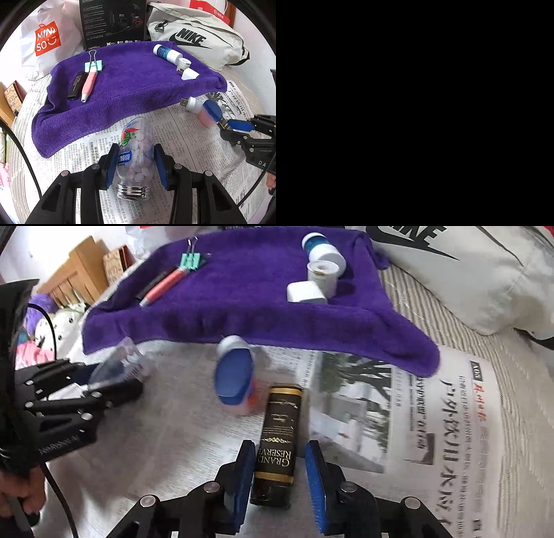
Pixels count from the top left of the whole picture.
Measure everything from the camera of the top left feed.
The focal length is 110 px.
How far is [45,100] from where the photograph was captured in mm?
122

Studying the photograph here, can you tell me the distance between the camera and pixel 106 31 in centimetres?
24.4

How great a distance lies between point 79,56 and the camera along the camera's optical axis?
8.18 inches

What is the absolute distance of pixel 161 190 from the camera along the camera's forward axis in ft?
0.31

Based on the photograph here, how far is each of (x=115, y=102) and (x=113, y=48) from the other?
20.3 centimetres

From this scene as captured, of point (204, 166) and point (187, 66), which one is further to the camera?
point (187, 66)

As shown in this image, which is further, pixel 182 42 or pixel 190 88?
pixel 182 42

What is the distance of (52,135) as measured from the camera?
105 mm

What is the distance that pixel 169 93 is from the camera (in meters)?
0.14

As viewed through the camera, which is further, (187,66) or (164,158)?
(187,66)

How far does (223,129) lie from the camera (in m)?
0.13

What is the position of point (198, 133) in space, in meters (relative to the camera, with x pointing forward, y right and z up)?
(0.135, 0.091, -0.021)

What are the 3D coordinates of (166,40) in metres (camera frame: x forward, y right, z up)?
(0.274, 0.103, 0.268)

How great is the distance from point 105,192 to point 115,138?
68mm

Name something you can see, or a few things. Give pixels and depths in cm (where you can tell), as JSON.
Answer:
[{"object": "white block", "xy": [189, 74], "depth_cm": 17.2}, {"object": "white cap", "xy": [195, 105], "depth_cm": 13.8}, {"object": "purple towel", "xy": [129, 89]}, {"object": "teal binder clip", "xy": [99, 65], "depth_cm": 19.9}, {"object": "Miniso bag", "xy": [46, 37]}, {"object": "blue-white bottle", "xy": [167, 52], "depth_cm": 21.4}]

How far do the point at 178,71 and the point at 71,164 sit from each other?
0.868 ft

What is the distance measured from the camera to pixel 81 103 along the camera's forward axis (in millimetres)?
156

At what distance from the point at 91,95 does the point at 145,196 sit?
164mm
